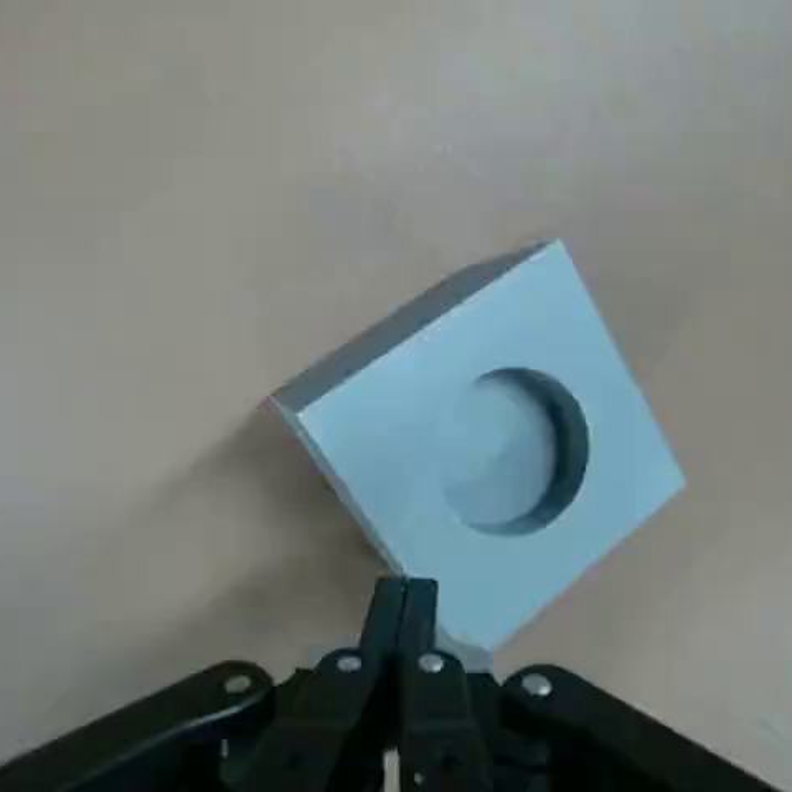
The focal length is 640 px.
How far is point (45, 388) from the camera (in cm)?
21.7
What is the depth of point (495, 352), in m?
0.18
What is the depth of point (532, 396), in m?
0.20
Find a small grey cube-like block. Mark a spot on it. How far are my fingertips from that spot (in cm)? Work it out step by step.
Where the fingertips would meet: pixel (409, 612), depth ≈ 15.6 cm
Small grey cube-like block: pixel (482, 429), depth ≈ 19.7 cm
Ahead = object depth − fingertip depth = 19.7 − 15.6 = 4.1 cm
Right of the fingertips ≈ 2.0 cm
Down from the fingertips ≈ -4.3 cm
Straight-line distance = √(ahead² + right² + down²) = √(4.1² + 2.0² + (-4.3)²) = 6.3 cm
